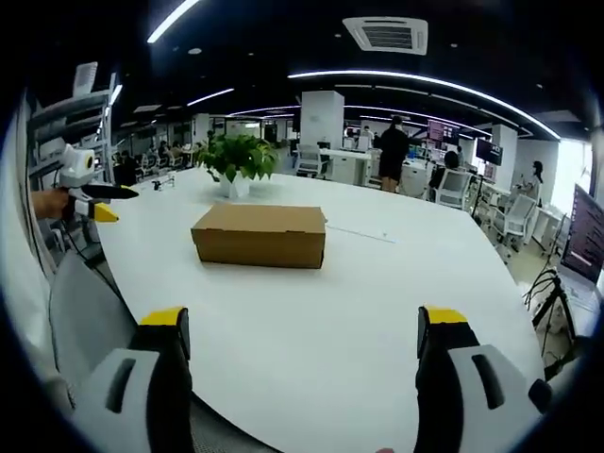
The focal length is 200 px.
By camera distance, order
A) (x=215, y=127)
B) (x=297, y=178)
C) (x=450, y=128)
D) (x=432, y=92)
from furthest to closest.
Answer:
(x=215, y=127), (x=432, y=92), (x=450, y=128), (x=297, y=178)

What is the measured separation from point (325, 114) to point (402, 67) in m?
2.860

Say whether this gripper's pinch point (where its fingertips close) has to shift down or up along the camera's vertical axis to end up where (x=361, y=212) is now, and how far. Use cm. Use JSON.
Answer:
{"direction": "up", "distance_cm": 9.6}

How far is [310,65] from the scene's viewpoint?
10.922 feet

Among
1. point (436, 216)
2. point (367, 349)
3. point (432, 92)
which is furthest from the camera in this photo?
point (432, 92)

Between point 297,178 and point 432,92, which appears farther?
point 432,92

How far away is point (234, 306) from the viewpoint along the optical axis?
0.322 meters

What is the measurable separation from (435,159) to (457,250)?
305.7 cm

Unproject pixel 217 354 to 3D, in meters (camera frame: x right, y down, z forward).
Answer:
(-0.126, 0.194, 0.227)

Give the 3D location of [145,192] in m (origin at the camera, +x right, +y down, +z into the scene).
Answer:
(-1.066, -0.211, 1.032)

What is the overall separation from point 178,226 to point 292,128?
5.816 meters

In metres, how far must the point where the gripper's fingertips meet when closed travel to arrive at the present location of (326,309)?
0.225

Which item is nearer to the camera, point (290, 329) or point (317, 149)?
point (290, 329)

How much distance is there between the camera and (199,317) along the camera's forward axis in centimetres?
28.6

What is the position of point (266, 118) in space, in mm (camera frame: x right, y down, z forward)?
(-1146, -3336, 5650)

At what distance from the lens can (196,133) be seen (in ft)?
17.596

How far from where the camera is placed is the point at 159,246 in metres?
0.474

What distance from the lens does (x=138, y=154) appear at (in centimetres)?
445.5

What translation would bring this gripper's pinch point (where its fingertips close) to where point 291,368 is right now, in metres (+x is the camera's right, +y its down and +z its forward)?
(-0.027, 0.146, 0.093)

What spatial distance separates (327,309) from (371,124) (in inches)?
255.12

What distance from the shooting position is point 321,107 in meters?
5.119

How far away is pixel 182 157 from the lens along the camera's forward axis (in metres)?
4.784

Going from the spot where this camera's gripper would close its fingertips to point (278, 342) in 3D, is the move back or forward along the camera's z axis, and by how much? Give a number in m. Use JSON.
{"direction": "forward", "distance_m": 0.134}

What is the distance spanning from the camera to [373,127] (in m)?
5.537

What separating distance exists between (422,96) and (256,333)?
6.180 meters

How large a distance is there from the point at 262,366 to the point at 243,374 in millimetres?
30

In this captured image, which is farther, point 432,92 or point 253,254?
point 432,92
